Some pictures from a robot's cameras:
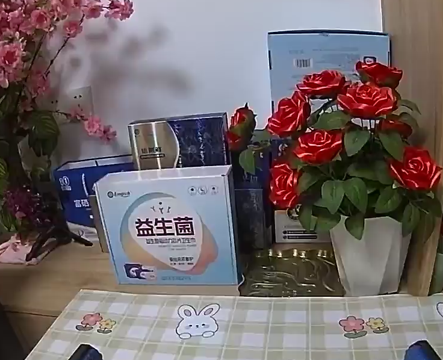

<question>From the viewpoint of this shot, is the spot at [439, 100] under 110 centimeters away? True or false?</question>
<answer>True.</answer>
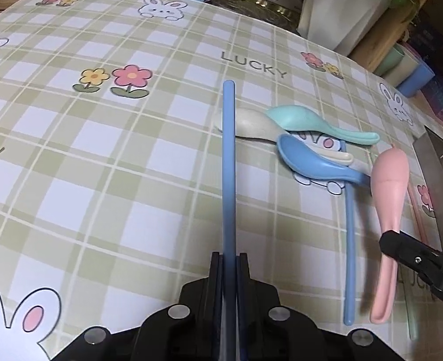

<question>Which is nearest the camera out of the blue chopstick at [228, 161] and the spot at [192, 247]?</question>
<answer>The blue chopstick at [228, 161].</answer>
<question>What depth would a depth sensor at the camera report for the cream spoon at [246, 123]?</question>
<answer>Approx. 25 centimeters.</answer>
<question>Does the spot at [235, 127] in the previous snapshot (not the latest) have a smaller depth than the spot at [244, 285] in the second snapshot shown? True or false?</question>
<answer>False.</answer>
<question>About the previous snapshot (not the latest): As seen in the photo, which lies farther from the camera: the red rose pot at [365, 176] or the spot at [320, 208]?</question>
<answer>The spot at [320, 208].</answer>
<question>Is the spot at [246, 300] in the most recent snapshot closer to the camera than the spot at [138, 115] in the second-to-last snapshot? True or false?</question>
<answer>True.</answer>
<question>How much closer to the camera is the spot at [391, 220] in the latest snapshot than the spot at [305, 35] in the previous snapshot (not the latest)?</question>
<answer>58 centimeters.</answer>
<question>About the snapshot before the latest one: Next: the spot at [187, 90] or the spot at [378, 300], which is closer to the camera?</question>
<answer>The spot at [378, 300].</answer>
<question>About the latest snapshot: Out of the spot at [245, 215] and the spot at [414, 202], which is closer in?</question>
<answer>The spot at [245, 215].</answer>
